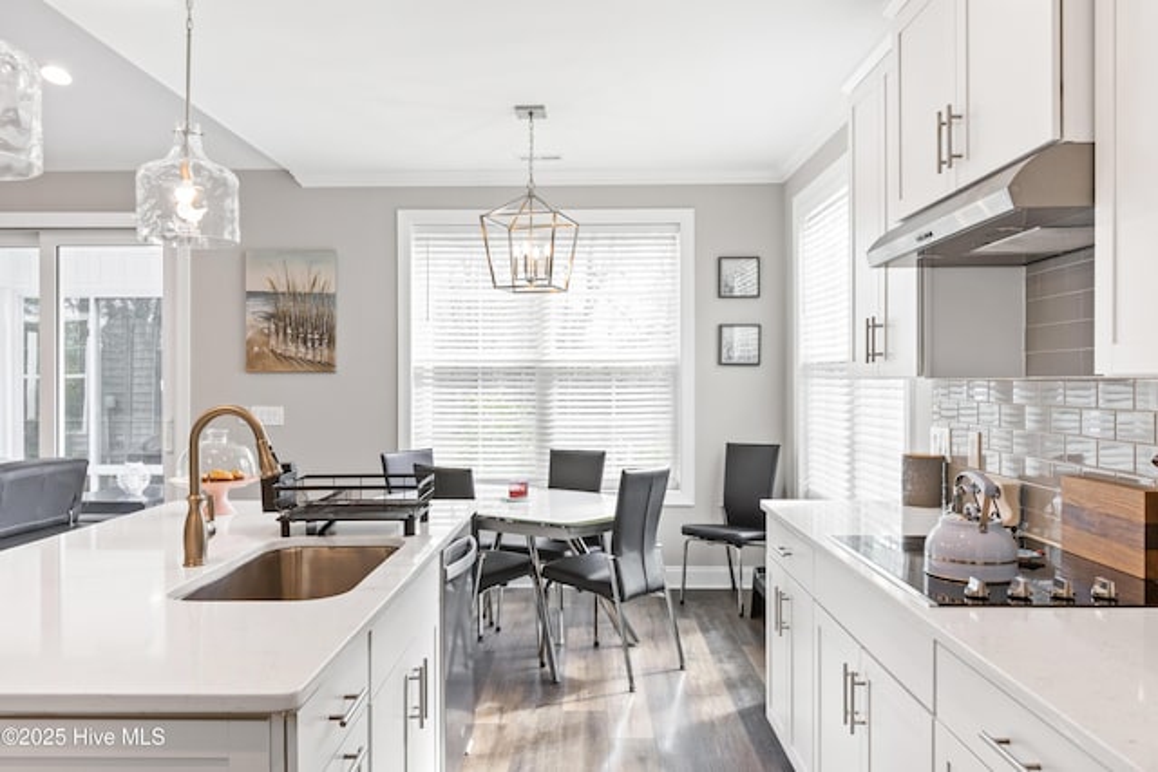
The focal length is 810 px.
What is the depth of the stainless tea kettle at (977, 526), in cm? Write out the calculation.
Endpoints: (965, 469), (965, 582)
True span ≈ 25.0 cm
Span in pixels = 582 - 469 = 113 px
Distance from the camera = focal length · true span / span in pixels = 810 · 25.0 / 113 = 179.2 cm
